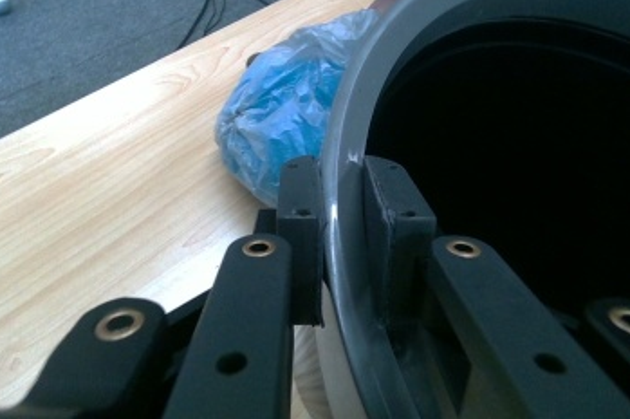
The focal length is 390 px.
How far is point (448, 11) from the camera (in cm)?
14.6
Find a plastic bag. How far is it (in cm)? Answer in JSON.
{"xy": [275, 114], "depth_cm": 32.6}
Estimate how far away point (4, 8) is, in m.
1.24
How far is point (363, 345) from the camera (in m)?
0.08
